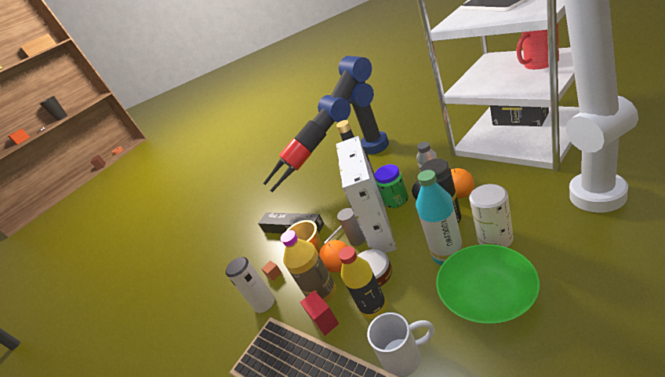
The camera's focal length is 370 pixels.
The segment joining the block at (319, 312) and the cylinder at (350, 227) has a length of 218 mm.
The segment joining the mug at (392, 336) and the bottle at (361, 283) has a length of 105 mm.
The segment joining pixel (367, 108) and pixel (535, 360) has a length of 762 mm.
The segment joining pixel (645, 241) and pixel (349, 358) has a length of 547 mm.
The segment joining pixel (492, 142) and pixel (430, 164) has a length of 307 mm.
